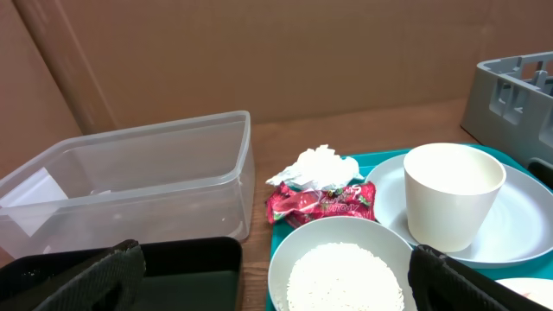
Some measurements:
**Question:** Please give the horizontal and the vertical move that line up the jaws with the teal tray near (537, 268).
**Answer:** 23 cm to the right and 12 cm down should do it.

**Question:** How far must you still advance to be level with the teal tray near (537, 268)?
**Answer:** Something like 10 cm.

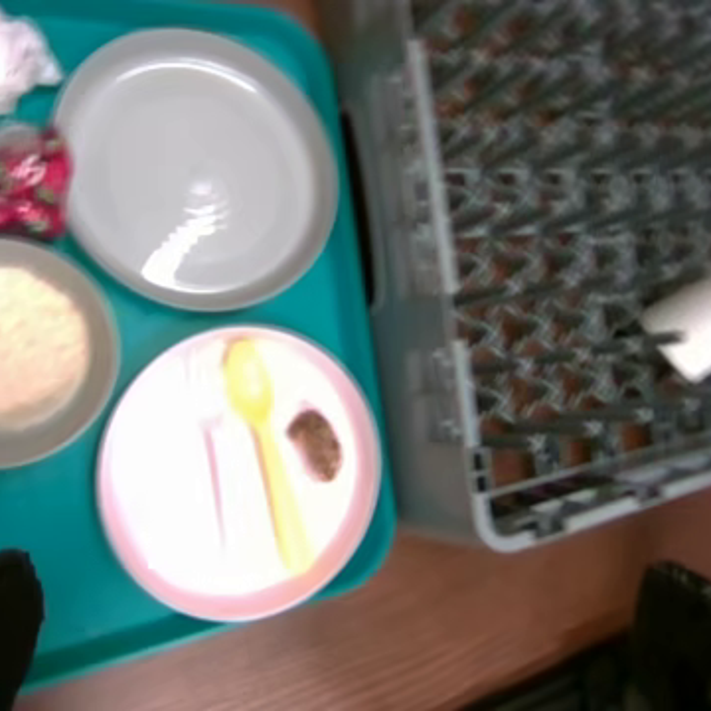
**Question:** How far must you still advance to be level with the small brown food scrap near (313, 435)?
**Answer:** Something like 30 cm.

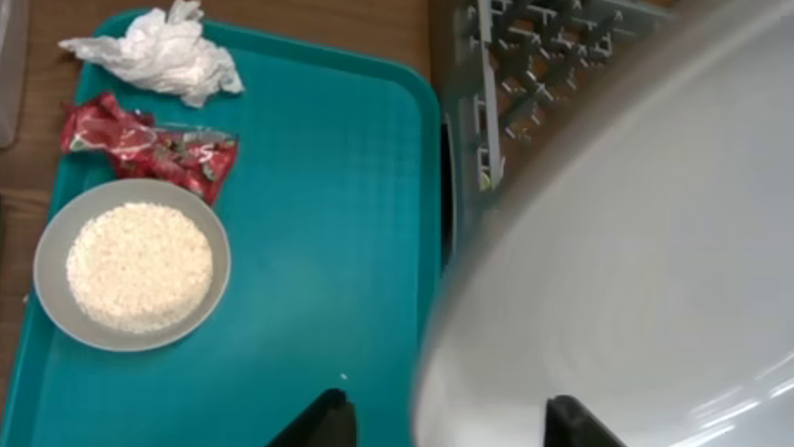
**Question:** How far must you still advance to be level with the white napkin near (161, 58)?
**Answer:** Something like 38 cm.

